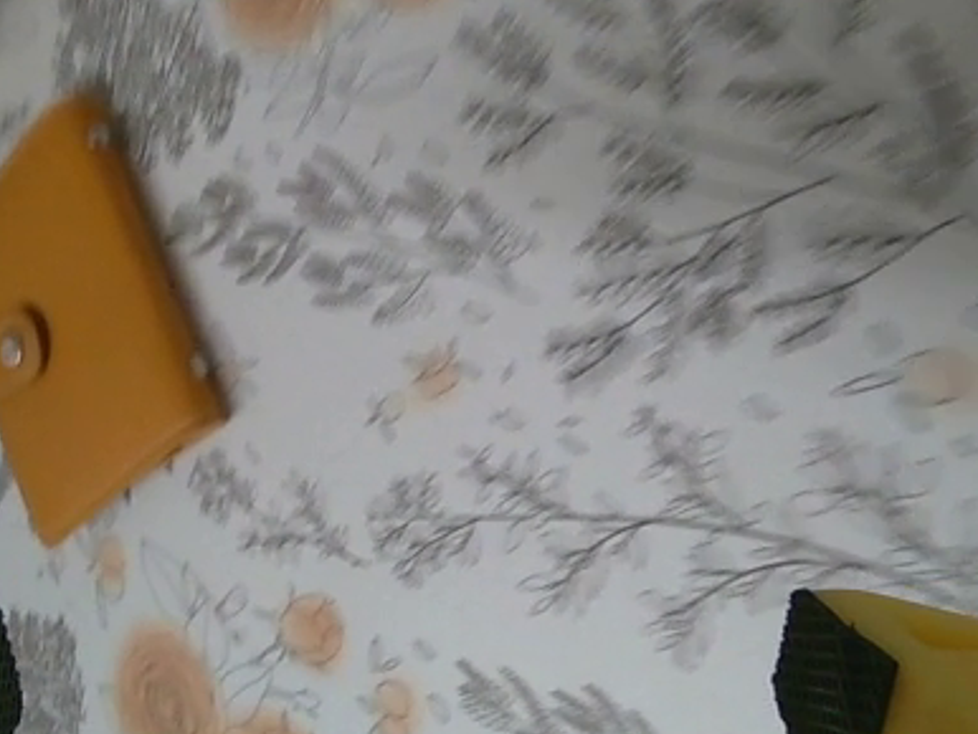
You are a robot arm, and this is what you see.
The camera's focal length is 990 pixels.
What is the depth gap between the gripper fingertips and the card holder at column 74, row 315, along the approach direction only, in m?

~0.169 m.

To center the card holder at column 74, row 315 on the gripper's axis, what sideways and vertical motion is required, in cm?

Left by 8.4 cm; down by 5.4 cm.

